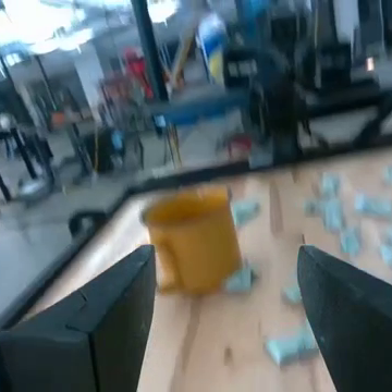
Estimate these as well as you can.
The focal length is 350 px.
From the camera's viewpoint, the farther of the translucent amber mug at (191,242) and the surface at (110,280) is the translucent amber mug at (191,242).
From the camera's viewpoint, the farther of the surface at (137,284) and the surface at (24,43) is the surface at (24,43).
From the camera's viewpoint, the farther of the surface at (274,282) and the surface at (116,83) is the surface at (116,83).
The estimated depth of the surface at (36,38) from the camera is 3.2 m.
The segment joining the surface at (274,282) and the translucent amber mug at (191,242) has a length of 0.1 m.
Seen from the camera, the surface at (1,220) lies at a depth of 2.9 m.
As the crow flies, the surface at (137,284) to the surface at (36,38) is 3.7 m.
